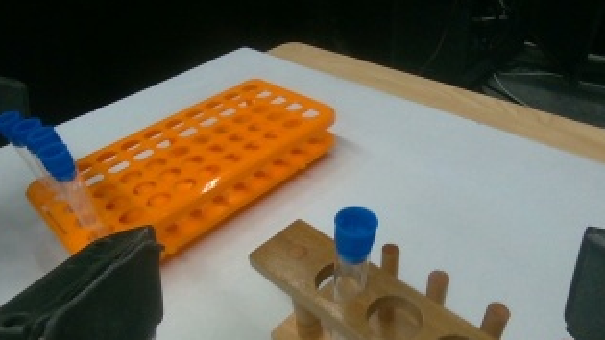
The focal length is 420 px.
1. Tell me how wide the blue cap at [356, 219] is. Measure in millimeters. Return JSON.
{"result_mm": 14}
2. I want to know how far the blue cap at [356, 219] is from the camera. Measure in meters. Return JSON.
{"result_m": 0.161}
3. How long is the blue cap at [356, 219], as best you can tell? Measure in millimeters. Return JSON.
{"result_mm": 21}
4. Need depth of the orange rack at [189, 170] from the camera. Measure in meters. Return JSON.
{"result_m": 0.331}
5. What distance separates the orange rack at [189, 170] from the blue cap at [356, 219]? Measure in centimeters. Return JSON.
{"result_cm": 21.1}
